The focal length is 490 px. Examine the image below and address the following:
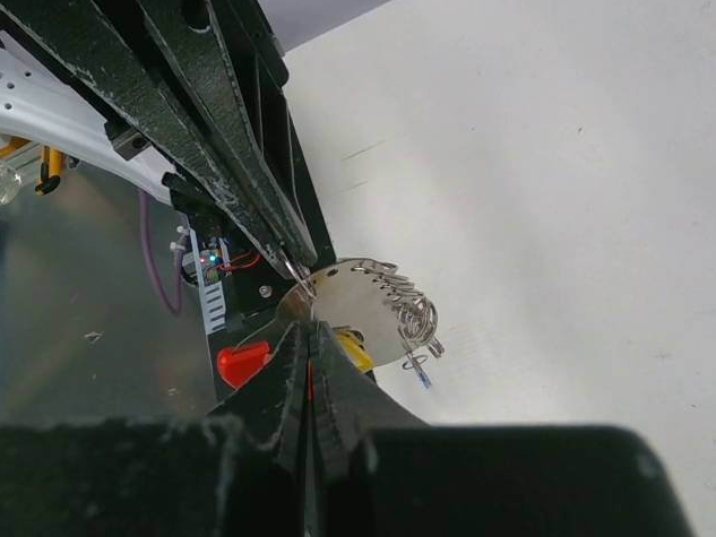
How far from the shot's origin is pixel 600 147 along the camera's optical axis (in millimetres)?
488

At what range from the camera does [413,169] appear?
53.2 centimetres

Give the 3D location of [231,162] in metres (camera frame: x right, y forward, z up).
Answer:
(-0.040, 0.151, 0.033)

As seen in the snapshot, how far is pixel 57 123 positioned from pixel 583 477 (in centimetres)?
47.9

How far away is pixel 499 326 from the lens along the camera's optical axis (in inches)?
17.60

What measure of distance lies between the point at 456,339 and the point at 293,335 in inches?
13.58

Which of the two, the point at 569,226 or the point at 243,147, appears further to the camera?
the point at 569,226

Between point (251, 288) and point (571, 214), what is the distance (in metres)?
0.33

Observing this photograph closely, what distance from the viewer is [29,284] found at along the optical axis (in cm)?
61.9

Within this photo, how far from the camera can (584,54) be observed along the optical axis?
53.2cm

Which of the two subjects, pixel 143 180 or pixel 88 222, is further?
pixel 88 222

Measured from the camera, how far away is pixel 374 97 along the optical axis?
583mm

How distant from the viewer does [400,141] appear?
0.55 m

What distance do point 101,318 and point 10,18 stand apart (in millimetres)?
513

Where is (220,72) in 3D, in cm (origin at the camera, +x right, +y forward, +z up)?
(-4.2, 14.3, 5.9)

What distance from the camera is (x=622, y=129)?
1.605ft

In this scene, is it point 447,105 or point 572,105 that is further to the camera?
point 447,105
